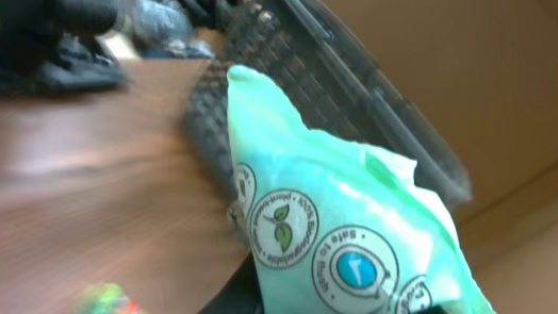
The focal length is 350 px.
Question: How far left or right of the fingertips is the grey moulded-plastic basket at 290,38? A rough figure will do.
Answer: left by 5 centimeters

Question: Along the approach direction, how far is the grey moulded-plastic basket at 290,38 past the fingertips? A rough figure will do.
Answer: 38 centimeters

